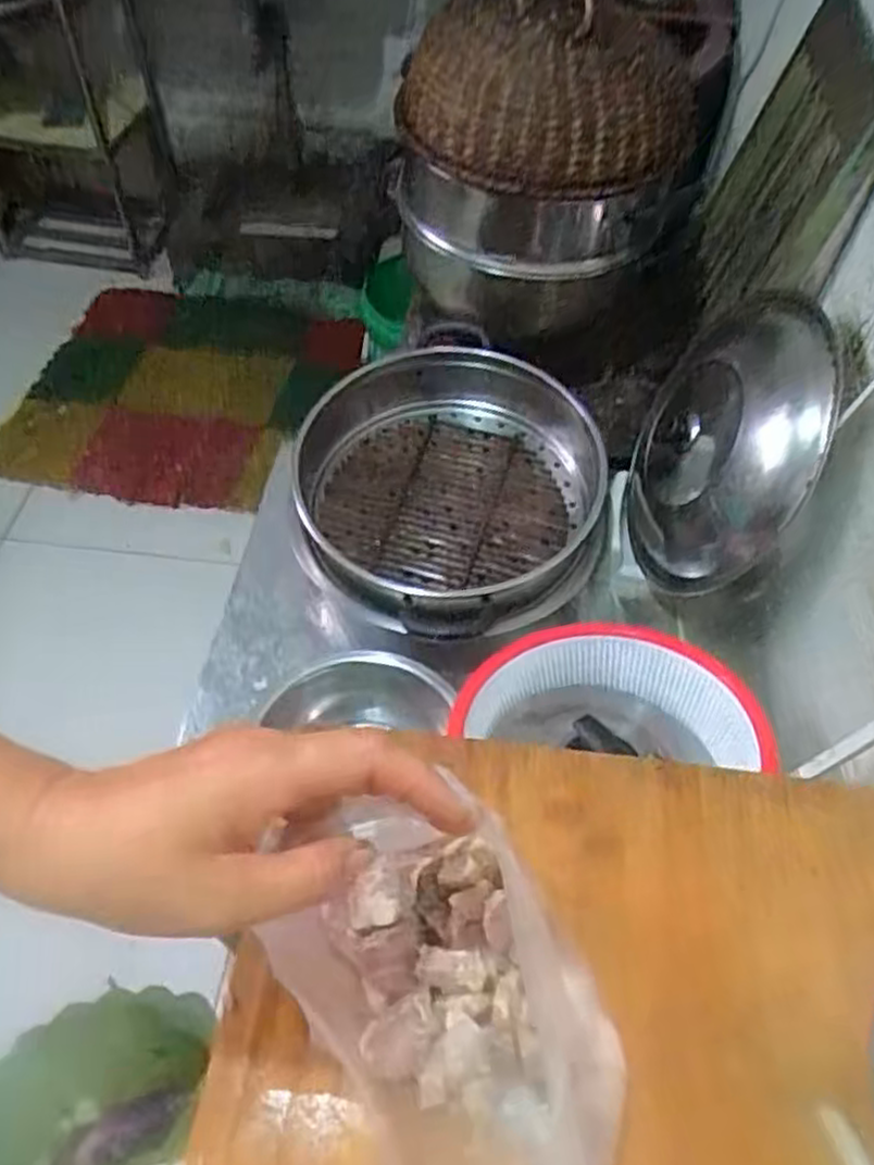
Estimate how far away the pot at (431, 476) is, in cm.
91.2
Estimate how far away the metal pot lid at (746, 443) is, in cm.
86.9
